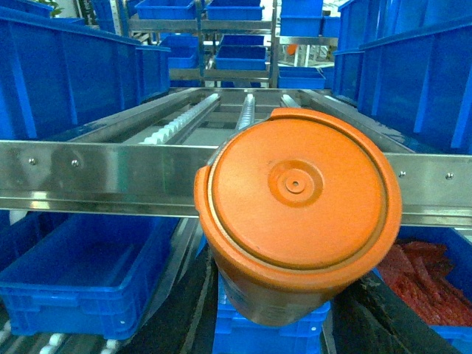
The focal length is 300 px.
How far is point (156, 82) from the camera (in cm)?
102.5
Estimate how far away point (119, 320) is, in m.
0.707
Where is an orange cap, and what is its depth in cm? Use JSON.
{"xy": [299, 199], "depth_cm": 6.3}
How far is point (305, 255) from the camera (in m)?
0.061
